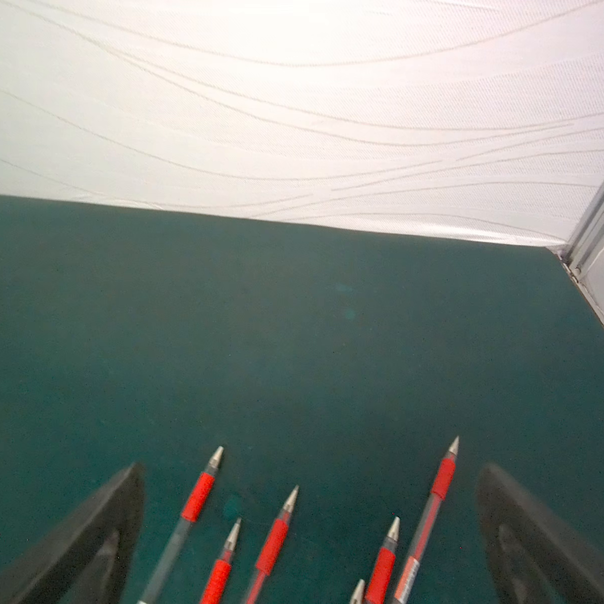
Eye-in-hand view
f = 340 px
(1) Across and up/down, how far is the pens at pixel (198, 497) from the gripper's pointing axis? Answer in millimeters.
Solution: You'd move 81 mm left and 156 mm down.
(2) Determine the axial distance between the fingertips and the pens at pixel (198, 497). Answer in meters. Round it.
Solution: Around 0.10 m forward.
